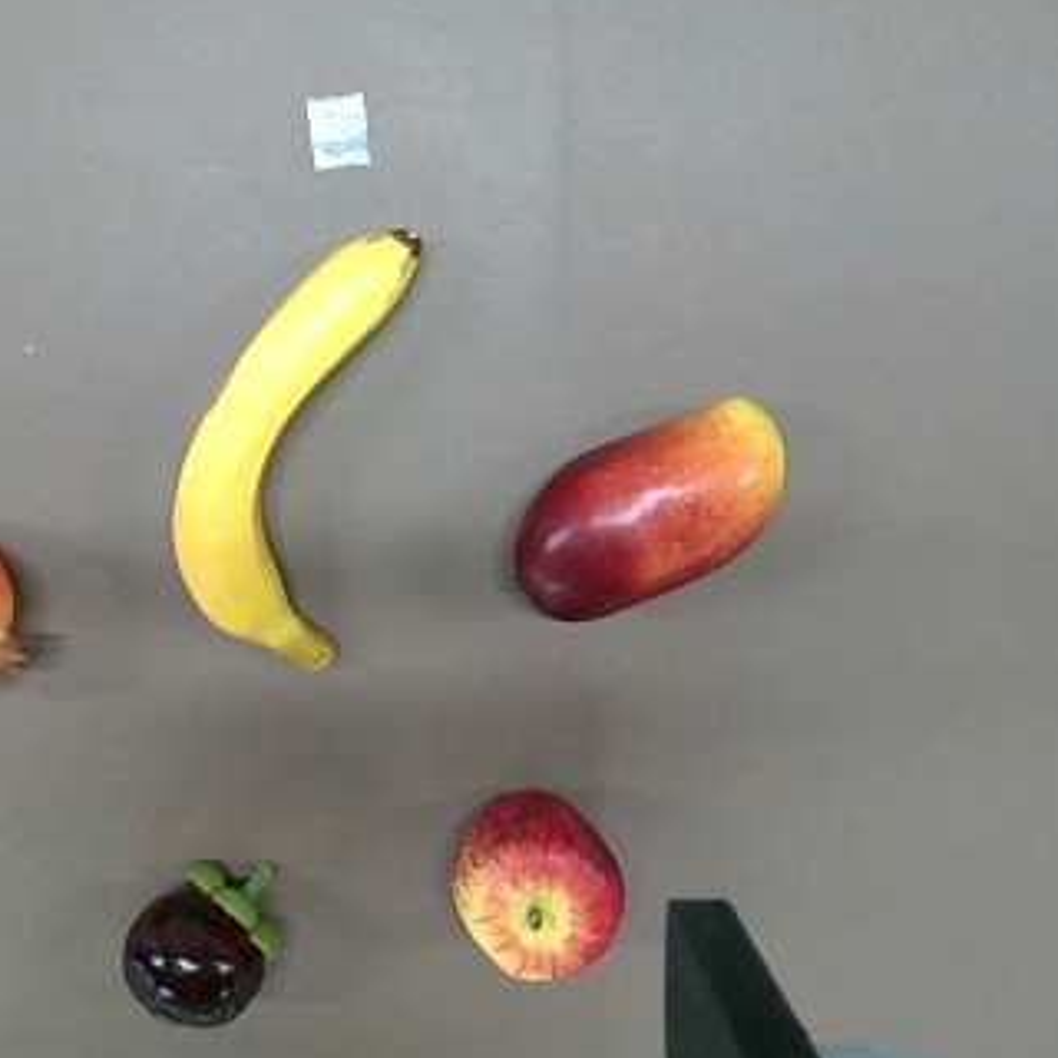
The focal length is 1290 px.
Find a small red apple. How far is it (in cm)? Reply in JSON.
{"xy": [540, 887], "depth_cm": 51.1}
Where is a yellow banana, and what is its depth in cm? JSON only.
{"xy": [256, 451], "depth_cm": 52.3}
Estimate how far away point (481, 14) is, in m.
0.53
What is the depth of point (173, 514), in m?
0.53
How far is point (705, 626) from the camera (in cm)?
56.0
